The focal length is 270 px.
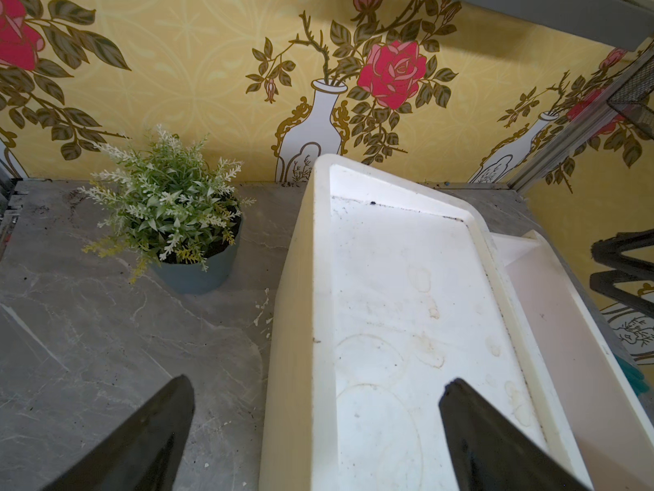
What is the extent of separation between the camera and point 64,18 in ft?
0.994

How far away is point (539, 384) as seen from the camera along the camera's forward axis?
0.725 feet

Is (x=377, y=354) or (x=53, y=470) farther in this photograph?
(x=53, y=470)

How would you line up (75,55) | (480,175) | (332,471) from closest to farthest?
(332,471)
(75,55)
(480,175)

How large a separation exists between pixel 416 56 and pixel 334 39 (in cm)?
15.3

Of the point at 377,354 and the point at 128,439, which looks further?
the point at 377,354

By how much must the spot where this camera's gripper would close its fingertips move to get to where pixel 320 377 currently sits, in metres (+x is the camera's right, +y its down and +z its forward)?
(0.001, 0.018, 0.053)

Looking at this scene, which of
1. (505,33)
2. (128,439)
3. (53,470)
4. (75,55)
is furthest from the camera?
(505,33)

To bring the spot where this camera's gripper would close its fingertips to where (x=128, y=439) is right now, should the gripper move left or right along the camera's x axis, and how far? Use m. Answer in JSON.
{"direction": "left", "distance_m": 0.044}

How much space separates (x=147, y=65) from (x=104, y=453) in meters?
0.459

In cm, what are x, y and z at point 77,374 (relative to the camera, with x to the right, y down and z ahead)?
(-31.6, 15.2, 33.5)

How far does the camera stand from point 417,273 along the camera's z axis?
0.251 meters

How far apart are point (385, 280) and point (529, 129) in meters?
0.702

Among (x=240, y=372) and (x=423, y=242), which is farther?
(x=240, y=372)

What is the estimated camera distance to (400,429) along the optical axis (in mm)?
183

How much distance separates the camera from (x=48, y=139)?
0.405 m

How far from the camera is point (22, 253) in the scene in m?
0.381

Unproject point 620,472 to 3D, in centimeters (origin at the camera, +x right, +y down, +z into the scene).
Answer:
(27.0, 19.7, 27.3)

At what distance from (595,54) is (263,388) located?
842 millimetres

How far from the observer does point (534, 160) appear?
2.611ft

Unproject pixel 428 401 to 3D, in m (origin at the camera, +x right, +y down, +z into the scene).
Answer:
(0.070, 0.101, 0.198)

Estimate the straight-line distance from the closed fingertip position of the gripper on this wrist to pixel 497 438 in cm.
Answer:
5.3

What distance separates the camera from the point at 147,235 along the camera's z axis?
0.994 feet

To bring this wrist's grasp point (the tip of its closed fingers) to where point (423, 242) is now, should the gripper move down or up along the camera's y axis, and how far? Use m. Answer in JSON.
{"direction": "up", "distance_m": 0.051}

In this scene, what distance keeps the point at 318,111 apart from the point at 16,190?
0.529m

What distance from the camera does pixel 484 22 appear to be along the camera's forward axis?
451mm

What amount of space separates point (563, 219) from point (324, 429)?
0.912 meters
